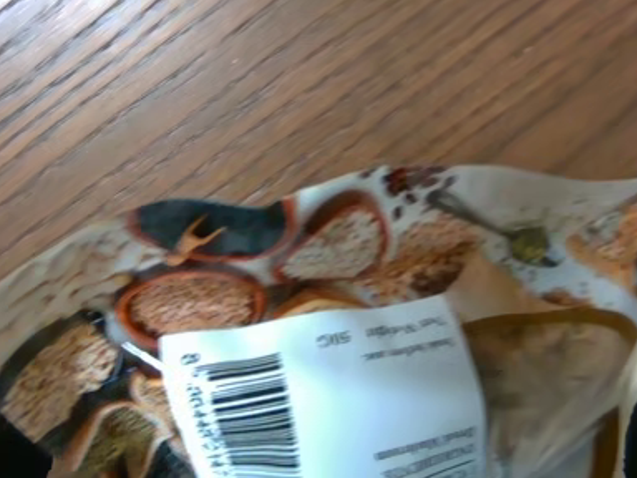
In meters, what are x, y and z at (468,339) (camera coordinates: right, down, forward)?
(0.026, 0.018, 0.095)

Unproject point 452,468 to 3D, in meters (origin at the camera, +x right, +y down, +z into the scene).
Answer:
(0.022, 0.037, 0.088)

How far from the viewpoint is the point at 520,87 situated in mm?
124

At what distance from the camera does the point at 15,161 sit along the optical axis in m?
0.113

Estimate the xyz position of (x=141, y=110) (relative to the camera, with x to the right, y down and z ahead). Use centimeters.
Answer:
(-3.8, -2.7, 11.4)

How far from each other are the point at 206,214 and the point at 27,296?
24 millimetres

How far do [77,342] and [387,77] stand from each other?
0.274ft

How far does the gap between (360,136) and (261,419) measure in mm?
67

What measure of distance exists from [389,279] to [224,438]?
1.43 inches

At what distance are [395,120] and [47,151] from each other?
76 mm

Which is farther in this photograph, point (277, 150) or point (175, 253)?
point (277, 150)

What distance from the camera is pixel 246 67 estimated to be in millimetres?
115

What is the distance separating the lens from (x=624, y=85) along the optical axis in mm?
128

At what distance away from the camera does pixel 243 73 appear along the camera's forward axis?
11.5 centimetres

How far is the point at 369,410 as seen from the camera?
8.4cm

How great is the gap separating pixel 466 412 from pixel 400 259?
0.090 feet

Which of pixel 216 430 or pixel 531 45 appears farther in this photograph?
pixel 531 45

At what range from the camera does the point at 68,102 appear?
0.366 feet

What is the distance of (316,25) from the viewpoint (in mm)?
115

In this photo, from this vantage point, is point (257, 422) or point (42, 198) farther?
point (42, 198)

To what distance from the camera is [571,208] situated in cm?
10.4
